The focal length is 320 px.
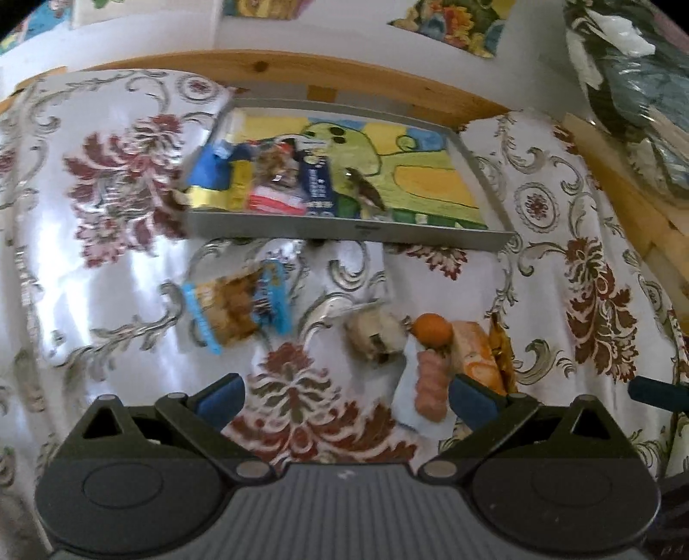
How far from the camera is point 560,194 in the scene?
360 mm

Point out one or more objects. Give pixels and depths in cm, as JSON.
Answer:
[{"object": "shiny white cloth", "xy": [107, 275], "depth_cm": 21.8}]

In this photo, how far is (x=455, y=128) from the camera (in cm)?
51.9

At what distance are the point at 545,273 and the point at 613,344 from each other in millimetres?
129

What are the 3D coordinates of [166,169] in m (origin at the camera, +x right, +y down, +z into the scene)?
(-0.189, -0.136, 0.275)

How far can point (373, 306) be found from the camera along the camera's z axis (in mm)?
293

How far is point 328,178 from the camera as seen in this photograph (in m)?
0.354

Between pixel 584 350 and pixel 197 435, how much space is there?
0.378 metres

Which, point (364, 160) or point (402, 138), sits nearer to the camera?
point (364, 160)

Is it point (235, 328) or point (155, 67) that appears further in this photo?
point (155, 67)

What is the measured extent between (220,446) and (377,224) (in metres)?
0.262

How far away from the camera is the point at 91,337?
0.614 feet

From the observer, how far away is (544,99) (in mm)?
540

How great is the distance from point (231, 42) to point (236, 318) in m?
0.484

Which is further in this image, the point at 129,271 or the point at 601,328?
the point at 601,328

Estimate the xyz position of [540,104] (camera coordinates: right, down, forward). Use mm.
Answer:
(460, -464, 550)

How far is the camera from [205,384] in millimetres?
221

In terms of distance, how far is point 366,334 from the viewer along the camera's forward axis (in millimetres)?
275
